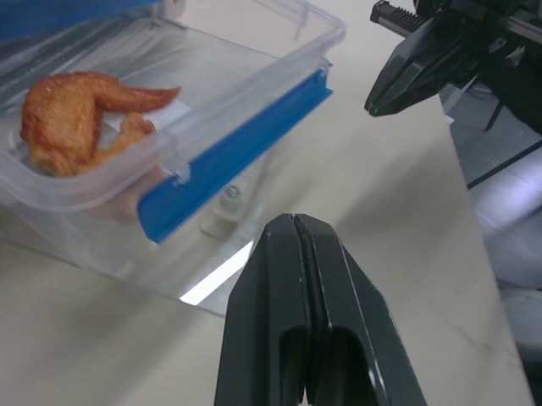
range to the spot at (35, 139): 0.159m.
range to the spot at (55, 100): 0.170m.
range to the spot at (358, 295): 0.063m.
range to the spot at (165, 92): 0.208m.
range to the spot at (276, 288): 0.063m.
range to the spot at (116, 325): 0.150m.
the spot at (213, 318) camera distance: 0.160m.
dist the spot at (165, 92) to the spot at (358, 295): 0.188m.
